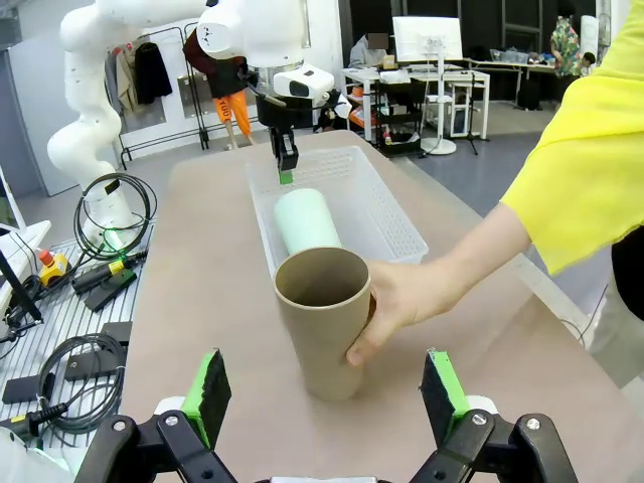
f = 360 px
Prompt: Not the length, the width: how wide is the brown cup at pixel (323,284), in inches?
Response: 2.7in, roughly.

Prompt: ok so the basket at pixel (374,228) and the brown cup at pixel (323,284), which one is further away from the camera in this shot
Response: The basket lies farther out.

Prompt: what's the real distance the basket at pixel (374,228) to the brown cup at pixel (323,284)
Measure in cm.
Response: Roughly 30.7cm.

